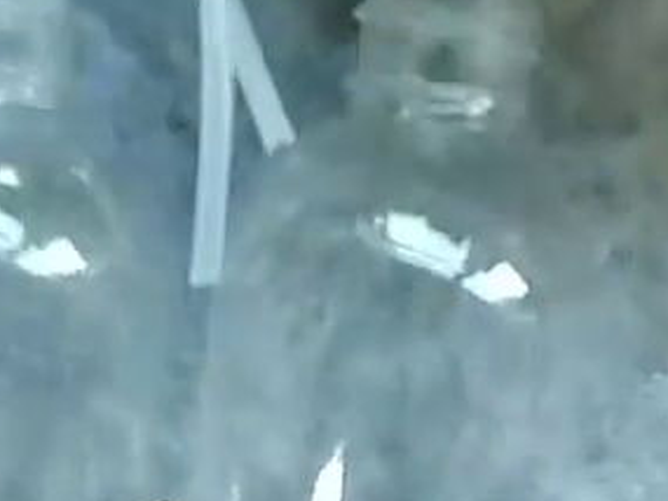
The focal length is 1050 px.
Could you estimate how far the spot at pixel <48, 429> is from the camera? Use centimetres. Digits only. 14.2
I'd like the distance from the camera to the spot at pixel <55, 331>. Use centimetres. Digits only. 13.9
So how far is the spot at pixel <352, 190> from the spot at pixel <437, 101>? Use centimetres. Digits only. 1.5
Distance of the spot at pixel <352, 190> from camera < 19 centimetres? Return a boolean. true
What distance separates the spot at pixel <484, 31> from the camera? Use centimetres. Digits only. 13.2
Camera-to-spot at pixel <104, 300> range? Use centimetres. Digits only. 13.8
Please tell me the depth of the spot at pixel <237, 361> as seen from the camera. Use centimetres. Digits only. 14.0
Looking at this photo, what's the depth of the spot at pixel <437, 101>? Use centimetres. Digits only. 13.4
